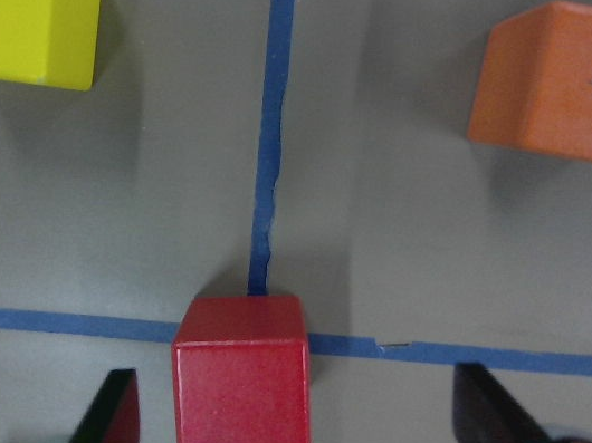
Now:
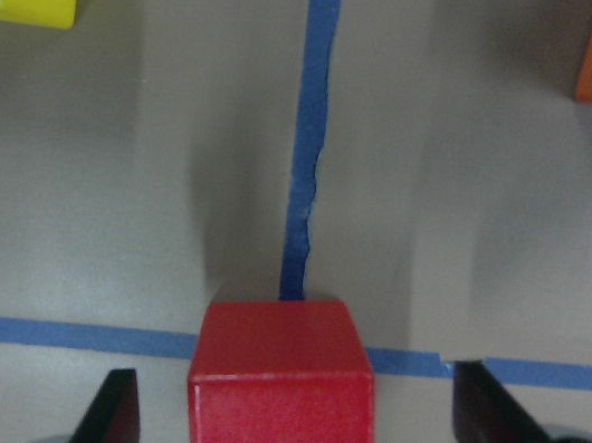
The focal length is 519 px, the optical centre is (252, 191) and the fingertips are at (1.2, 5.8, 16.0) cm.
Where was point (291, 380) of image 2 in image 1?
[247, 345]
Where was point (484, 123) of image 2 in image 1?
[400, 158]
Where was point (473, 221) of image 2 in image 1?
[396, 233]
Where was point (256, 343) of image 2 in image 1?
[225, 322]
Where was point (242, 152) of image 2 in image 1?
[218, 181]
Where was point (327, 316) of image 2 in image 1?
[282, 305]
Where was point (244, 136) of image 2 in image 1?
[218, 169]
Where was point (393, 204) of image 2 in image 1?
[334, 220]
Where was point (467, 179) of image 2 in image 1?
[389, 200]
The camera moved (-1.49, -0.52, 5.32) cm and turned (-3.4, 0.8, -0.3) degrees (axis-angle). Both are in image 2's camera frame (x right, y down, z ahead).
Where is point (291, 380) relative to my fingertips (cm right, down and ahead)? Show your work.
Match in image 1: (247, 345)
Lens distortion: small
Without the rotation = (247, 345) rotated by (3.4, -0.8, 0.3) degrees = (239, 312)
Parallax in y = 312 - 380 = -68 px
Pixels from centre = 312 - 191 = 121 px
Depth = (focal length × move down - pixels from centre × move ahead) / parallax = (519 × (-0.52) - 121 × 5.32) / (-68) = (-269.88 - 643.72) / (-68) = -913.6 / (-68) = 13.4 cm
Right of the camera = (x - centre x) × depth / focal length = (291 - 252) × 13.4 / 519 = 1.0 cm
Down from the camera = (y - centre y) × depth / focal length = (380 - 191) × 13.4 / 519 = 4.9 cm
Offset = (right, down, depth) - fingertips = (1.0, 4.9, 13.4) - (1.2, 5.8, 16.0) = (-0.2, -0.9, -2.6) cm
Between the fingers? maybe
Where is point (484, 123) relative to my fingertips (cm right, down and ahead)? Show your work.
Match in image 1: (400, 158)
Lens distortion: small
Without the rotation = (400, 158) rotated by (3.4, -0.8, 0.3) degrees = (393, 128)
Parallax in x = 393 - 484 = -91 px
Pixels from centre = 393 - 252 = 141 px
Depth = (focal length × move right - pixels from centre × move ahead) / parallax = (519 × (-1.49) - 141 × 5.32) / (-91) = (-773.31 - 750.12) / (-91) = -1523.43 / (-91) = 16.7 cm
Right of the camera = (x - centre x) × depth / focal length = (484 - 252) × 16.7 / 519 = 7.5 cm
Down from the camera = (y - centre y) × depth / focal length = (123 - 191) × 16.7 / 519 = -2.2 cm
Offset = (right, down, depth) - fingertips = (7.5, -2.2, 16.7) - (1.2, 5.8, 16.0) = (6.3, -8.0, 0.7) cm
Between the fingers? no
